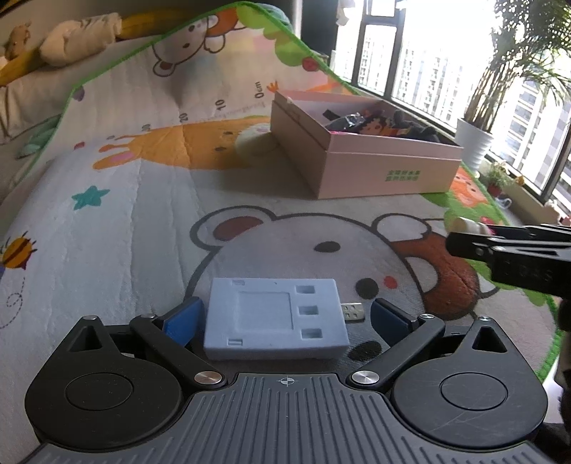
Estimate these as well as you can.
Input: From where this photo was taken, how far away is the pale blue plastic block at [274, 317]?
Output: about 14.0 centimetres
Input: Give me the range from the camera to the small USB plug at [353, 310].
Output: about 16.8 centimetres
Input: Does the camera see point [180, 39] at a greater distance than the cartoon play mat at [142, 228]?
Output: yes
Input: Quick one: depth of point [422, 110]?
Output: about 224.3 centimetres
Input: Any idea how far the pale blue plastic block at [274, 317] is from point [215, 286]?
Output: about 4.0 centimetres
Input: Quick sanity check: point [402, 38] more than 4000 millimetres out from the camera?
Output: no
